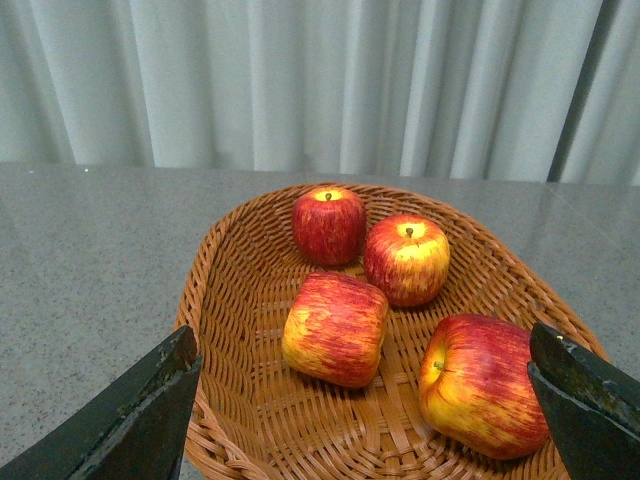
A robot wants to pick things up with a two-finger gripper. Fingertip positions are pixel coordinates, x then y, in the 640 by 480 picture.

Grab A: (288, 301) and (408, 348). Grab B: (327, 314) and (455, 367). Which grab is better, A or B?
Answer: A

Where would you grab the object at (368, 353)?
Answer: [[268, 347], [395, 307]]

